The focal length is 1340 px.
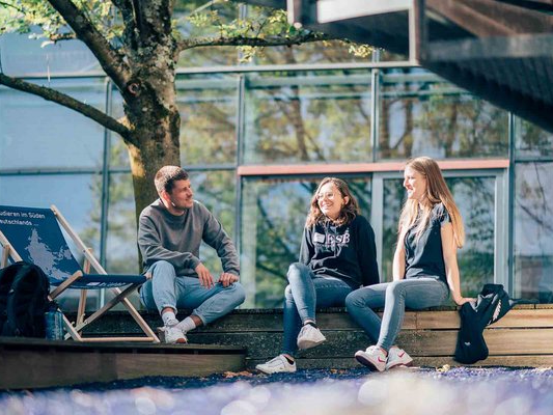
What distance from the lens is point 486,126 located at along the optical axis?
16453 millimetres

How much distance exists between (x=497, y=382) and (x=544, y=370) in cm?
111

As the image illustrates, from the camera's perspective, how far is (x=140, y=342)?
8.82 m

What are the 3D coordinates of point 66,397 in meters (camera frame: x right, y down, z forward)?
(-1.11, 1.01, 7.14)

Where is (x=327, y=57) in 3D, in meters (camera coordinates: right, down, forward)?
(0.65, -1.91, 17.13)

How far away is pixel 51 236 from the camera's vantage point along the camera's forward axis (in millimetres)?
10139

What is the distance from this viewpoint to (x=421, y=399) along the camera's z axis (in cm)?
583

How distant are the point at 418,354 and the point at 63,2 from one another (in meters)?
4.29

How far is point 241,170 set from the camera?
56.0 ft

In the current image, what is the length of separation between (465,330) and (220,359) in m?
1.71

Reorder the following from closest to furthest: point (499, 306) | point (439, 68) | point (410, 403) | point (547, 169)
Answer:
1. point (410, 403)
2. point (439, 68)
3. point (499, 306)
4. point (547, 169)

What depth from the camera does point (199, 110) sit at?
1737 cm

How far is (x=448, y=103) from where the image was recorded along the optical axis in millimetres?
16528

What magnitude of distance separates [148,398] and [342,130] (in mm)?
10014

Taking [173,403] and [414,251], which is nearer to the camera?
[173,403]

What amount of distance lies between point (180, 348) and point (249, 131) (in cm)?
845

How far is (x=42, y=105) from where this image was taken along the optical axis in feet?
58.5

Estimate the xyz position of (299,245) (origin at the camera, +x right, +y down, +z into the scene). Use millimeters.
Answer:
(281, 466, 16564)

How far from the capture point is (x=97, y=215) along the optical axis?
57.5ft

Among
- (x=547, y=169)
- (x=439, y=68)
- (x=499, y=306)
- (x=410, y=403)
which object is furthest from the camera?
(x=547, y=169)

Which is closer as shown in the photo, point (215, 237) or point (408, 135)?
point (215, 237)

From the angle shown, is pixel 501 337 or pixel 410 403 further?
pixel 501 337

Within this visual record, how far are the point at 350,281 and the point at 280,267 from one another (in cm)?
720
